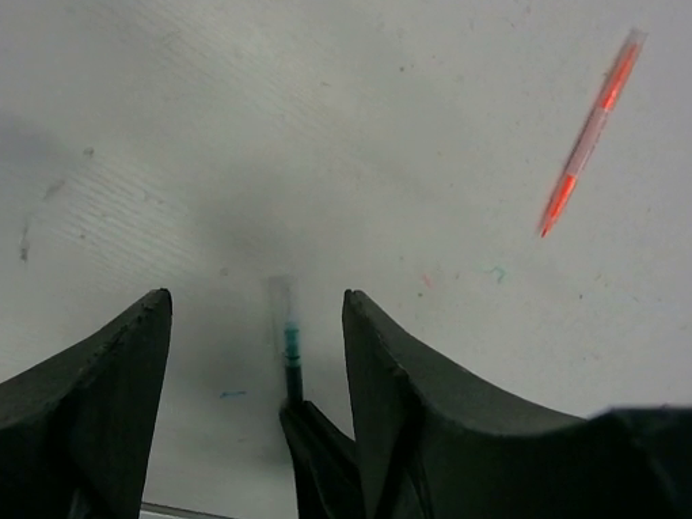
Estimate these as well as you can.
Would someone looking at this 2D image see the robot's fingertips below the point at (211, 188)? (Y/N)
Y.
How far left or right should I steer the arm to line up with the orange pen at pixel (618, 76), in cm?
22.5cm to the right, roughly.
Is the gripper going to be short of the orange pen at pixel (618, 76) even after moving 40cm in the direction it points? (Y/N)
N
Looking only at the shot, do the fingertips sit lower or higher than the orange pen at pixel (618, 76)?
The fingertips are lower in the shot.
